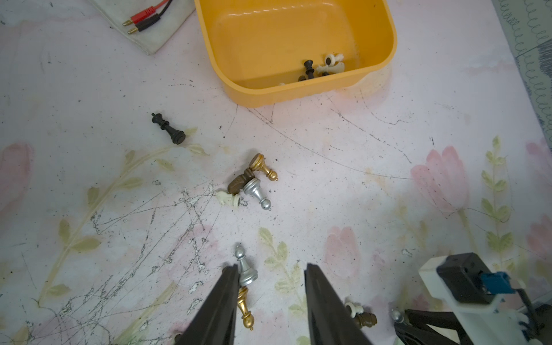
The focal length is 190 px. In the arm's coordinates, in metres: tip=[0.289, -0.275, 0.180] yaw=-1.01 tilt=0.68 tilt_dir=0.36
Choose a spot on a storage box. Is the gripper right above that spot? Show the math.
Storage box: at (269, 39)
Spot straight below the gripper: (252, 234)
Offset right in the picture ≈ 0.019 m
Offset up in the picture ≈ 0.265 m
Picture right, in the arm's axes = (cos(yaw), sin(yaw)) = (cos(-1.01), sin(-1.01)) = (0.532, -0.847)
Picture up, in the arm's axes = (-sin(yaw), cos(yaw)) = (0.847, 0.532)
Move = offset right × picture right + offset up × picture up = 0.019 × (0.532, -0.847) + 0.265 × (0.847, 0.532) = (0.235, 0.125) m
Goal = tip + move = (0.289, -0.275) + (0.235, 0.125) = (0.524, -0.150) m
Distance to move = √(0.235² + 0.125²) = 0.266 m
Lined up (within 0.02 m)? 0.266 ≥ 0.02, so no
